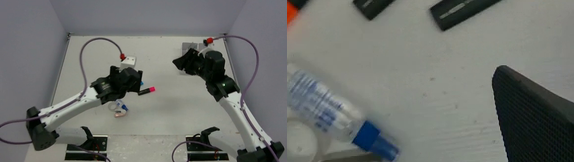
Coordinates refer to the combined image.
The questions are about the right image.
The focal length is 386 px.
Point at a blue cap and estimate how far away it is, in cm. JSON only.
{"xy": [368, 135], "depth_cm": 31.9}
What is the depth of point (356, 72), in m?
0.345
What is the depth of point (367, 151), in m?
0.322
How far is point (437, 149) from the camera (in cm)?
33.8
